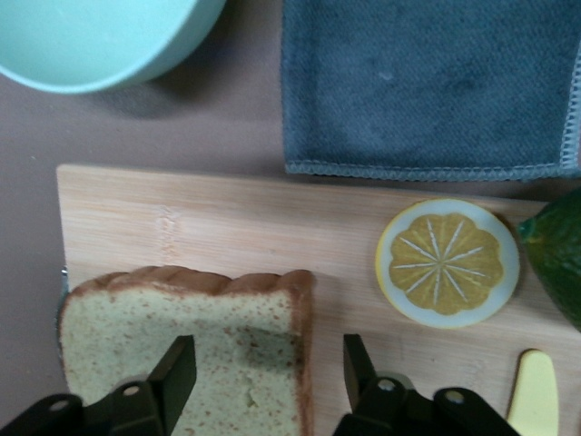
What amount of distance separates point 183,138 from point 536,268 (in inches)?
6.45

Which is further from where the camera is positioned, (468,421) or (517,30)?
(517,30)

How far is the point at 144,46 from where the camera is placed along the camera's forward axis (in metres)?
0.170

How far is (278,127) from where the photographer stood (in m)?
0.170

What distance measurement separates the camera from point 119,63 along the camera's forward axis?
0.167 m

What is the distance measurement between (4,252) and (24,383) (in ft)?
0.324

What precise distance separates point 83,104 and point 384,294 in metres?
0.190

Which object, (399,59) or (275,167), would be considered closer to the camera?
(399,59)

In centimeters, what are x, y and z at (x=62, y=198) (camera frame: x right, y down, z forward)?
(-12.9, -1.2, 19.6)

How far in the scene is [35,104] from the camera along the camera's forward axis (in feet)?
0.657

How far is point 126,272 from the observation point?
0.197 meters

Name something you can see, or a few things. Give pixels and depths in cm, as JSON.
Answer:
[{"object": "avocado", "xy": [559, 263], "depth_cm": 10.5}, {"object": "lemon slice", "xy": [448, 262], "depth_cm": 15.0}]

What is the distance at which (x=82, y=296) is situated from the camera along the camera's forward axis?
0.606 feet

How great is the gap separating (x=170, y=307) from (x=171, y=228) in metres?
0.040

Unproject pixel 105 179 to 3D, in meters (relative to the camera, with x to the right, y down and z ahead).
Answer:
(-0.100, -0.021, 0.187)

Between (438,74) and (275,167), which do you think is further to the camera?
(275,167)

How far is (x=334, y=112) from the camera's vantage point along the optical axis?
15.8 centimetres

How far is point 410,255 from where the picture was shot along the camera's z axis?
154mm
